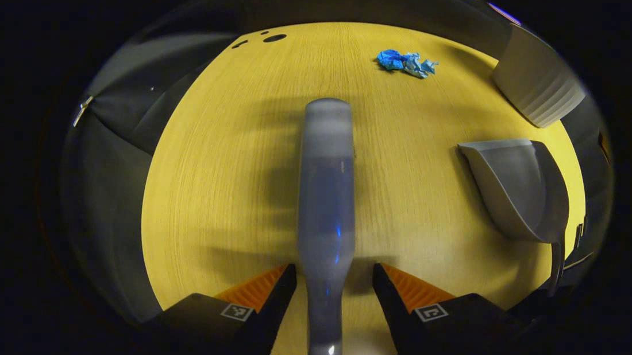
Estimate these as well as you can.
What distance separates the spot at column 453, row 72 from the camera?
Approx. 0.213 metres
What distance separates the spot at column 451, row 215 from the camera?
Approx. 0.142 metres
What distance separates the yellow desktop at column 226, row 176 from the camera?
Approx. 0.174 metres
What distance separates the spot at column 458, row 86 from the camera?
Approx. 0.200 metres
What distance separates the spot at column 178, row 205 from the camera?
Approx. 0.170 metres
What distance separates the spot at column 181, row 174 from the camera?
Approx. 0.183 metres
